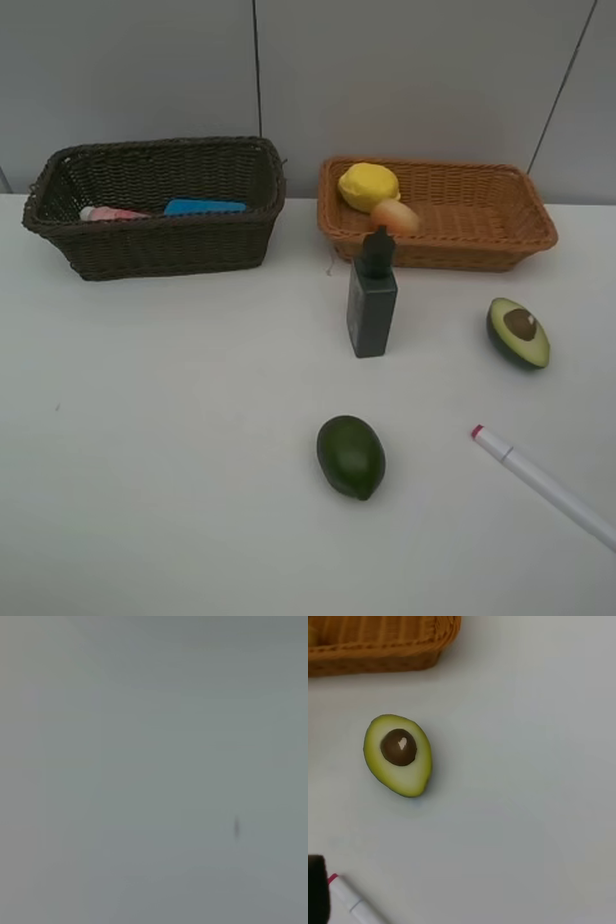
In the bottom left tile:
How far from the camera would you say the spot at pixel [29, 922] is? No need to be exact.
322 mm
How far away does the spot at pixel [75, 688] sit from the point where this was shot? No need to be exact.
386 mm
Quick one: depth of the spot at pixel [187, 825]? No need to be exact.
343 mm
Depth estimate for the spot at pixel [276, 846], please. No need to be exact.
336 mm
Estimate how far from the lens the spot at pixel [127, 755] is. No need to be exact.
364 mm
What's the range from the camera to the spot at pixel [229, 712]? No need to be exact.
374 mm
